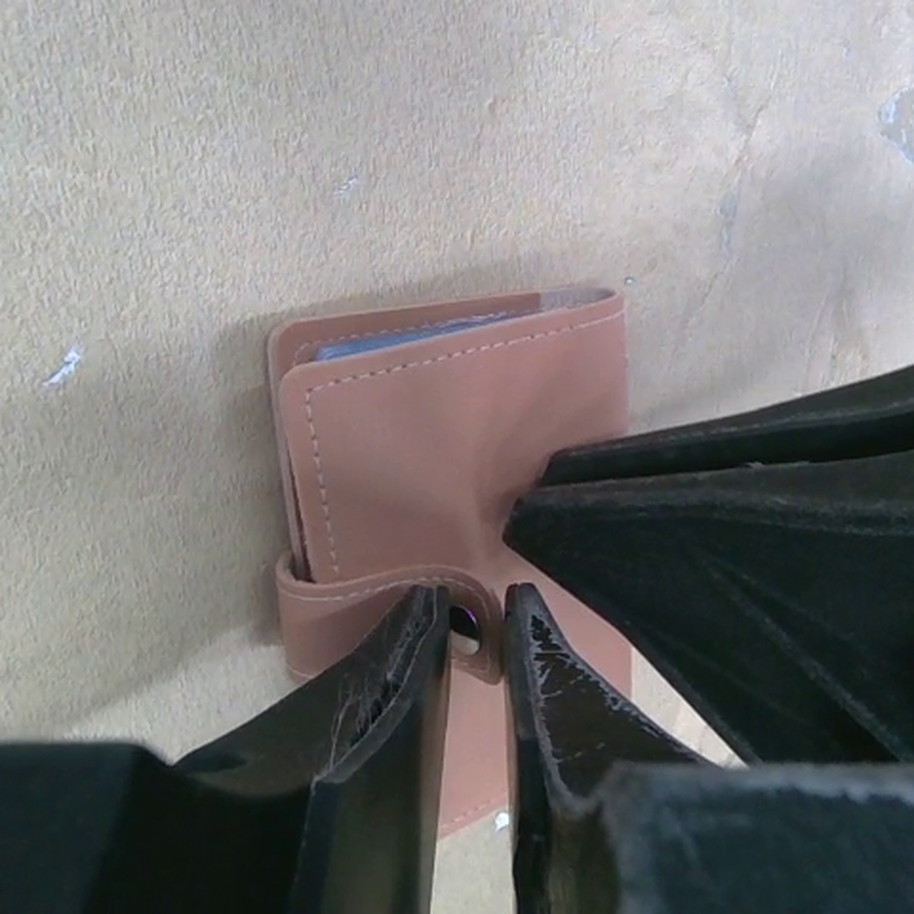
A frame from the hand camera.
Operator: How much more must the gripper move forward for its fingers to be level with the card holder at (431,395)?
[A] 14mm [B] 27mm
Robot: B
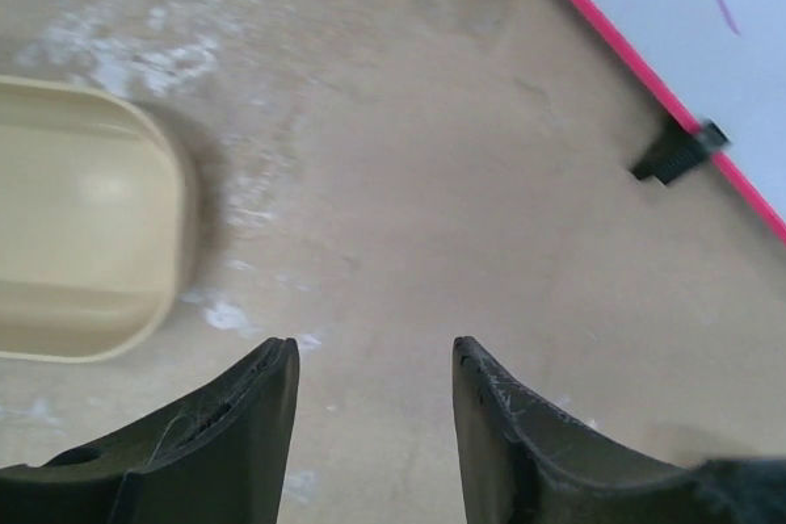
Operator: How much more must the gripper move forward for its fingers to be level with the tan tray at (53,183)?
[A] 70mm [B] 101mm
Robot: B
